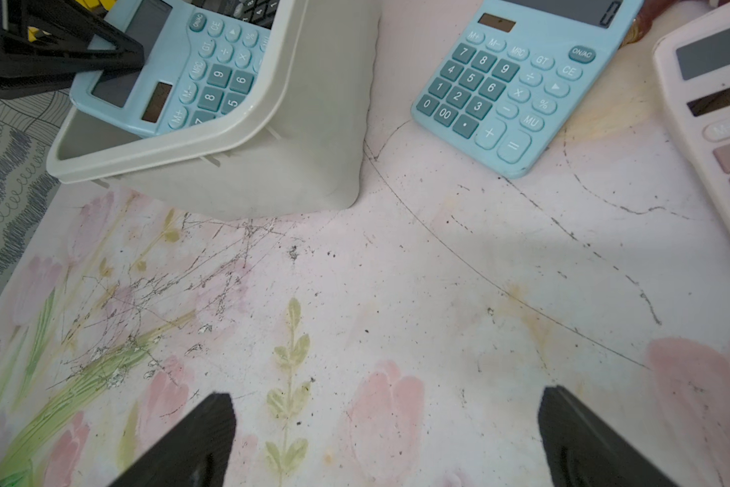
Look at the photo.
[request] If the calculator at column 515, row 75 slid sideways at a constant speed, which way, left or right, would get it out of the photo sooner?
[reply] right
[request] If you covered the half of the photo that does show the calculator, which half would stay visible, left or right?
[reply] left
